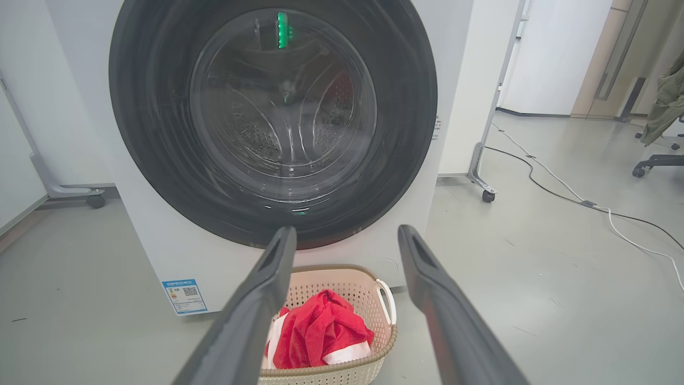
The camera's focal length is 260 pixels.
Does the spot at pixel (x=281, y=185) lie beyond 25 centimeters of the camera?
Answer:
Yep
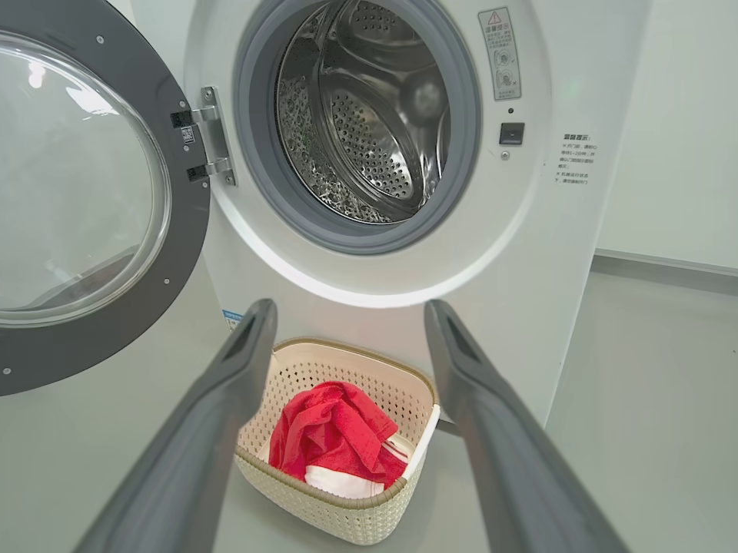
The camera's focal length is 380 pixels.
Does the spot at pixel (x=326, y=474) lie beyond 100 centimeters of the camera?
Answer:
Nope
